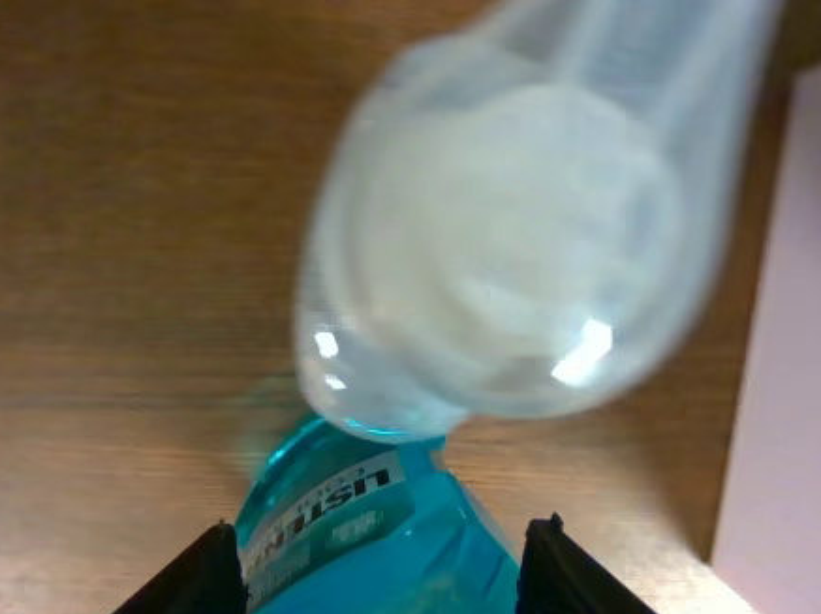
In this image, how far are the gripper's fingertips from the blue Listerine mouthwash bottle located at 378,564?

2 millimetres

